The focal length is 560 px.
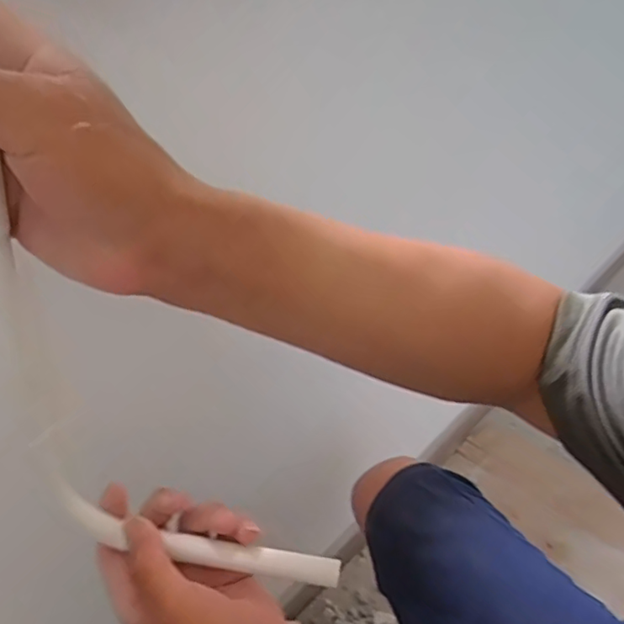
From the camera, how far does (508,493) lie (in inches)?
38.94

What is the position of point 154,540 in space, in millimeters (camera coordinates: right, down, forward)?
(-92, 133, 315)

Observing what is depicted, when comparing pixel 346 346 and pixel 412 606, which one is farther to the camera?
pixel 412 606

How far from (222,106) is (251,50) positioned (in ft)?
0.257

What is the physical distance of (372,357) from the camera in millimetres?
300

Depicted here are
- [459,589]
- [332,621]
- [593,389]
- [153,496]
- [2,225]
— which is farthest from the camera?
[332,621]

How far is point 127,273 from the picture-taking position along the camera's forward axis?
0.740 ft

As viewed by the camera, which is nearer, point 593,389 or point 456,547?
point 593,389

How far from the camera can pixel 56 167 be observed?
18.7cm

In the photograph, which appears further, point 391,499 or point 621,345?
point 391,499

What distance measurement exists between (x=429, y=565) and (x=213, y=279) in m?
0.467

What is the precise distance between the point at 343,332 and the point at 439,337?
0.053m

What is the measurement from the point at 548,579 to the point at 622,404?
1.246 feet

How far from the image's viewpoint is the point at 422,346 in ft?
0.981

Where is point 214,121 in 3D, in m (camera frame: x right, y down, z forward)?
(-0.116, -0.223, 0.659)

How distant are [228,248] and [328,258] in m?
0.052

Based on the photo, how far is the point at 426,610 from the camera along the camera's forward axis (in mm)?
579

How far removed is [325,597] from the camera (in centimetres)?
90.6

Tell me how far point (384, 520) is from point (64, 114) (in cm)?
54.8

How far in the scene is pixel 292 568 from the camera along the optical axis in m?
0.333

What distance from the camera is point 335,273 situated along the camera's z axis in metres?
0.268

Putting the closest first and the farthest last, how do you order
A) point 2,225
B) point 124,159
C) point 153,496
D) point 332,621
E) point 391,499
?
point 124,159 → point 2,225 → point 153,496 → point 391,499 → point 332,621

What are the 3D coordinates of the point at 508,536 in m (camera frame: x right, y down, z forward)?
(0.207, 0.238, 0.598)
